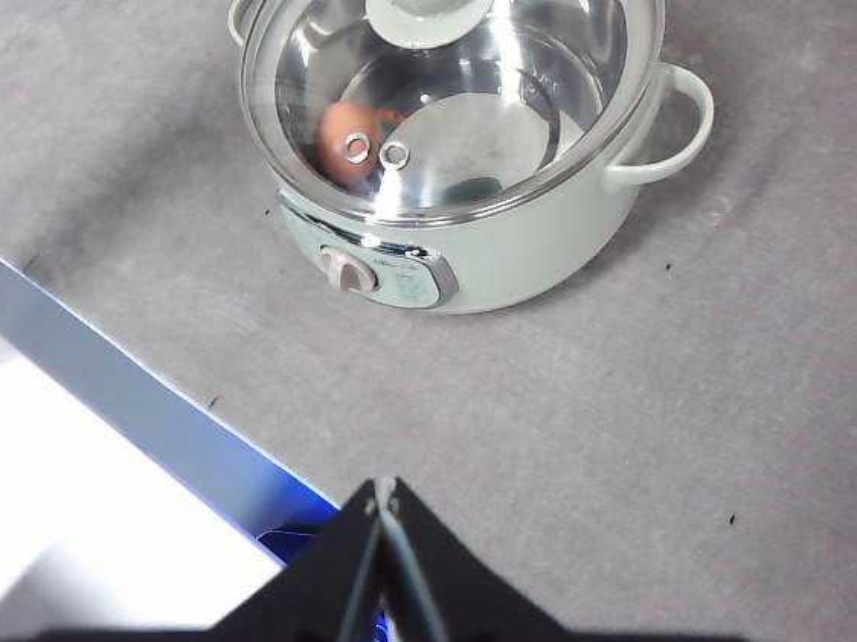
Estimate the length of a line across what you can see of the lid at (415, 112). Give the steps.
True size ≈ 21.6 cm
Edges: (246, 112), (632, 112)
Apparent size = 632 - 246 = 386 px
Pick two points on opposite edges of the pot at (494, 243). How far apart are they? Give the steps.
True size ≈ 22.9 cm
Edges: (266, 157), (696, 157)
Apparent size = 696 - 266 = 430 px
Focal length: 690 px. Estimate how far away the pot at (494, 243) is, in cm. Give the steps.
Distance = focal length * true size / apparent size = 690 * 22.9 / 430 = 36.7 cm
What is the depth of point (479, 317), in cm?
47.8
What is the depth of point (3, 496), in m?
0.56
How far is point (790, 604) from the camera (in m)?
0.38
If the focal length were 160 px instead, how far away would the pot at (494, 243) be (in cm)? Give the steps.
Distance = focal length * true size / apparent size = 160 * 22.9 / 430 = 8.5 cm
